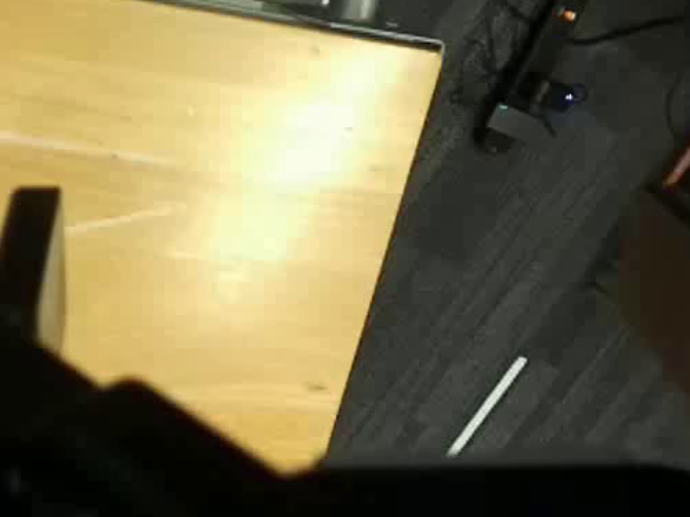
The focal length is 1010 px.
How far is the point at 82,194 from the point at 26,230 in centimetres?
30.9

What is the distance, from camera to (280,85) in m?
0.454

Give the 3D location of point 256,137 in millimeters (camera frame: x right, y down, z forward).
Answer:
(-40, -55, 457)

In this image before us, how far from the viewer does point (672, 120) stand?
158.3 cm

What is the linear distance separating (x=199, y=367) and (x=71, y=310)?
70mm

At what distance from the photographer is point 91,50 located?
41.6 cm

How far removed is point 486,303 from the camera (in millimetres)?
1592

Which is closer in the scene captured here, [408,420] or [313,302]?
[313,302]

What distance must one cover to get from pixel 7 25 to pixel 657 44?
128.3 cm

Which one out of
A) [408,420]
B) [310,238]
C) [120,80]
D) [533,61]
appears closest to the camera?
[120,80]

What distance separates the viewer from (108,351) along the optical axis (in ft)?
1.522

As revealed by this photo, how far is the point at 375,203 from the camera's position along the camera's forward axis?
0.490 meters

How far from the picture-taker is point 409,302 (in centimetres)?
154.3

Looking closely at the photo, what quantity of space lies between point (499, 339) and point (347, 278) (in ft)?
3.792

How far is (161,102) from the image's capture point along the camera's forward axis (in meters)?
0.435

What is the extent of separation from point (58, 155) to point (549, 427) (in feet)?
4.615

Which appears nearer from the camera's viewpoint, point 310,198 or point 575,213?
point 310,198

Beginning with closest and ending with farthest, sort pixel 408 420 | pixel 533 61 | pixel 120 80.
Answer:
1. pixel 120 80
2. pixel 533 61
3. pixel 408 420

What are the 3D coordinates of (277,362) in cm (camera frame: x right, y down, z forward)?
(-3.4, 5.1, 49.9)

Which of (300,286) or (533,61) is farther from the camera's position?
(533,61)

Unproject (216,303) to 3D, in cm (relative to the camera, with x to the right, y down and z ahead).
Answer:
(-6.1, 2.1, 47.7)

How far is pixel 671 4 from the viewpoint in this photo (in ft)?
4.925

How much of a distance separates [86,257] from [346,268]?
0.127m
